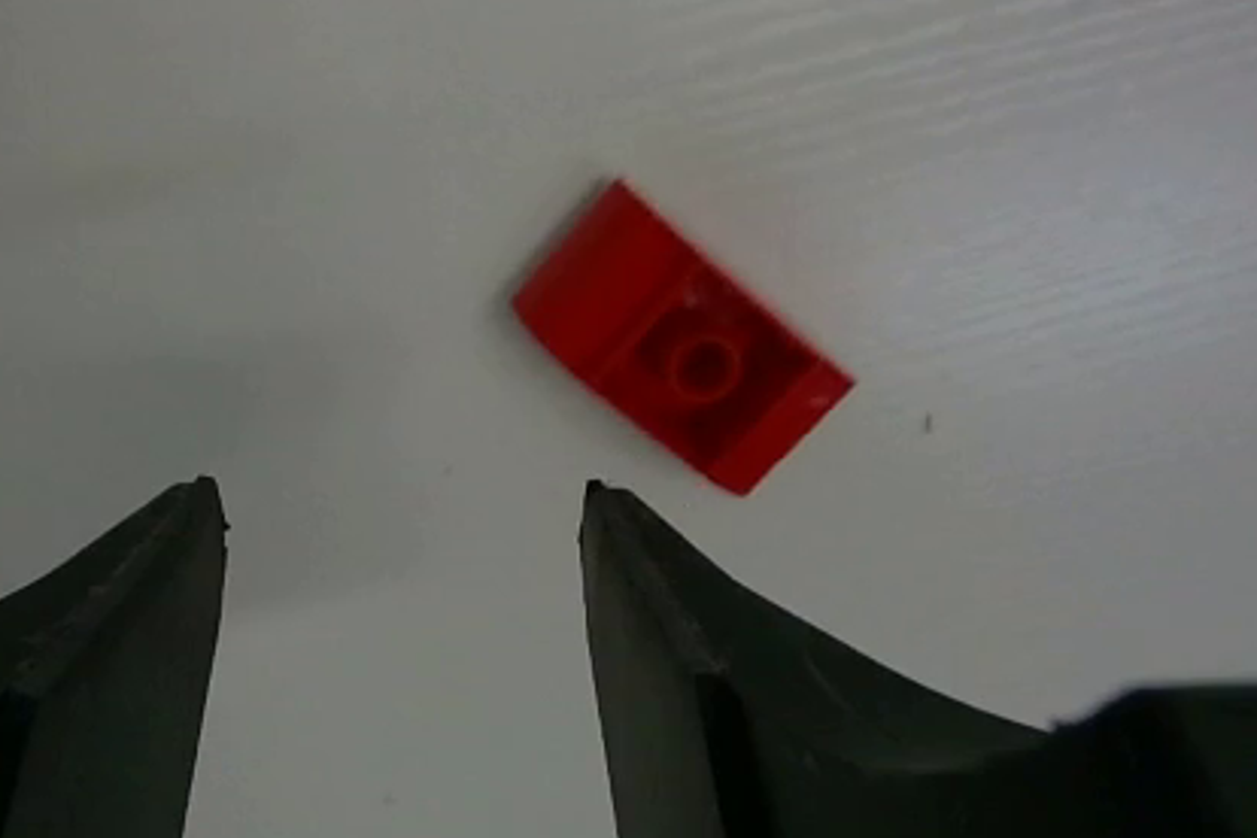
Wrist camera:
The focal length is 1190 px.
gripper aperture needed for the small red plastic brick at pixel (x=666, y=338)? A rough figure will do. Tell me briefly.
Something like 30 millimeters.

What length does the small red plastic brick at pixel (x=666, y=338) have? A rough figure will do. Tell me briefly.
Looks like 58 millimeters.

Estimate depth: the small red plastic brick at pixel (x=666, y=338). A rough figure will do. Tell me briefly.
It's 212 millimeters away.

